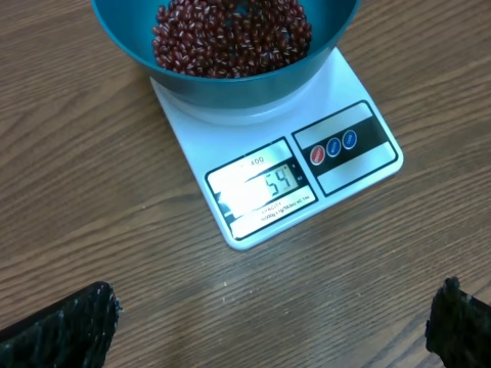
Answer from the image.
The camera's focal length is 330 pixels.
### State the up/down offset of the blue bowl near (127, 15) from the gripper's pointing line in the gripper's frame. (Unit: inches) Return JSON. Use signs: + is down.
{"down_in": -3.0}

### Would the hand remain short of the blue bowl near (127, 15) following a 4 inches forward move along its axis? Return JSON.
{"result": true}

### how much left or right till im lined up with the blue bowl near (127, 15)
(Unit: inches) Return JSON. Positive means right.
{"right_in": -4.0}

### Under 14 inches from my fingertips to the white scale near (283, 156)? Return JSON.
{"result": true}

